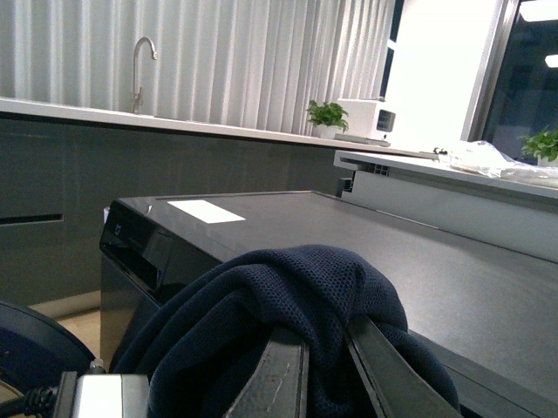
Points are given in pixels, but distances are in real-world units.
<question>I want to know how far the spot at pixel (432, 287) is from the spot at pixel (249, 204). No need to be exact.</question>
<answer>about 16 inches</answer>
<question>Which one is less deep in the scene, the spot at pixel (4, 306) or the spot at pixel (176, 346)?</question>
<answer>the spot at pixel (176, 346)</answer>
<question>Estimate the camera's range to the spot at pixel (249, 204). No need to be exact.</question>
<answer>about 28 inches</answer>
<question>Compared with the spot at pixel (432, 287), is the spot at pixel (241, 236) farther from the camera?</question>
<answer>yes</answer>
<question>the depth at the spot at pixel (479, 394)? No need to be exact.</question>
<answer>about 9 inches</answer>
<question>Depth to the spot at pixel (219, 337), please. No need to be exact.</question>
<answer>about 3 inches</answer>
